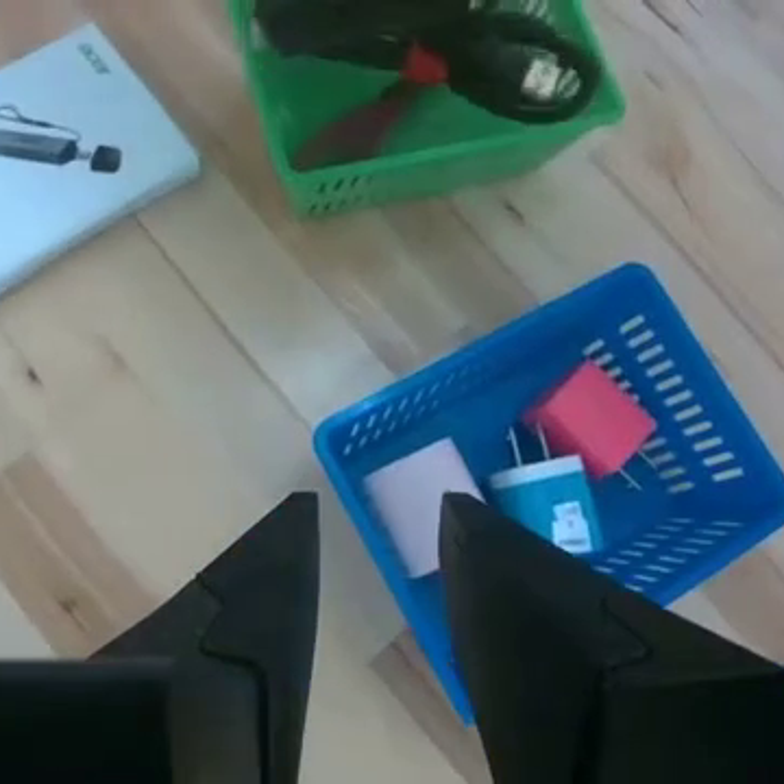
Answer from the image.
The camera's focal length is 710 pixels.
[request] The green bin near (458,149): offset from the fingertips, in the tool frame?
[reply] Move 47 mm to the right, 49 mm up and 206 mm forward.
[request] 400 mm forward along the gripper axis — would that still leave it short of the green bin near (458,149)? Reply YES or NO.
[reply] NO
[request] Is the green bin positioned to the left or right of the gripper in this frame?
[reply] The green bin? right.
